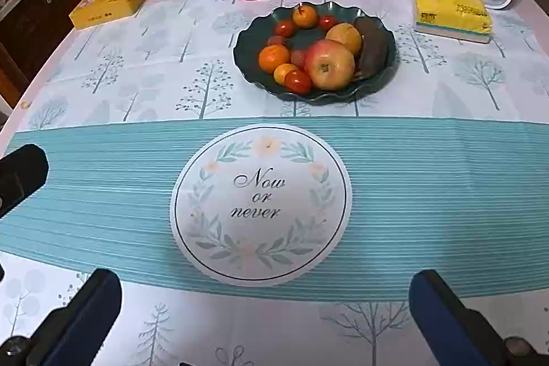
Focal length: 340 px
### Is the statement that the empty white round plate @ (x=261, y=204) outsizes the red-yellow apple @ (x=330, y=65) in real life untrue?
No

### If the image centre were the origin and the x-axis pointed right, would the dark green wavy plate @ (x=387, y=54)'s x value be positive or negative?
Positive

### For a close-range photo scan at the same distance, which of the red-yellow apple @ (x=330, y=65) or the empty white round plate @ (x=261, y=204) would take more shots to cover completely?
The empty white round plate

